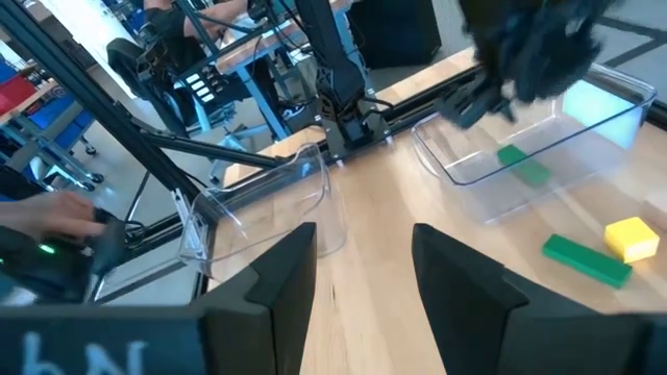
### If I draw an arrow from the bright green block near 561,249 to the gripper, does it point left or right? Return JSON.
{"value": "left"}

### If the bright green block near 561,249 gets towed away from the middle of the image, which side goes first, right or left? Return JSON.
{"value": "right"}

